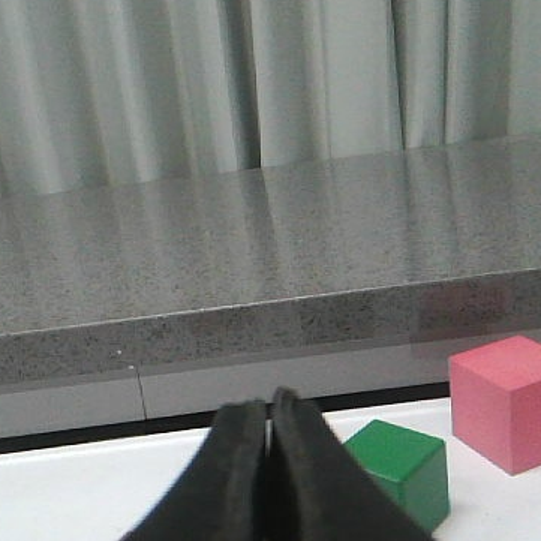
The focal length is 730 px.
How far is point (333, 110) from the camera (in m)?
1.133
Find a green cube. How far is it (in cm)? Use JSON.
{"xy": [403, 459], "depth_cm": 40.7}
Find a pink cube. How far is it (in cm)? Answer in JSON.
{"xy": [516, 388], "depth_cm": 44.7}
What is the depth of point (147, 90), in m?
1.114
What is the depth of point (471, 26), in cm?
110.1
